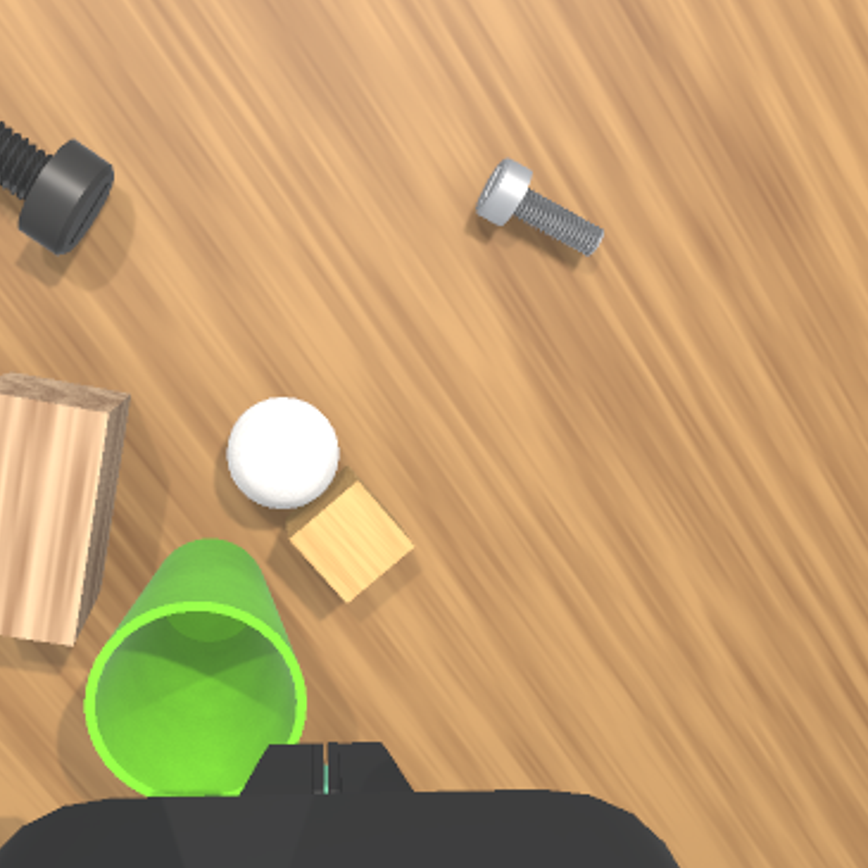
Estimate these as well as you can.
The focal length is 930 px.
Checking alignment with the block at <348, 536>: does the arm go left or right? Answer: Easy: right.
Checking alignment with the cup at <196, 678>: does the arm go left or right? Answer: Easy: left.
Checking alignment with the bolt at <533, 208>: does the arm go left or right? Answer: Easy: right.
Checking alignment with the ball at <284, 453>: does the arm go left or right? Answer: Easy: left.
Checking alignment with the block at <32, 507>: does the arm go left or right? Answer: Easy: left.
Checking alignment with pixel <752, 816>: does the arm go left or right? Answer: Easy: right.
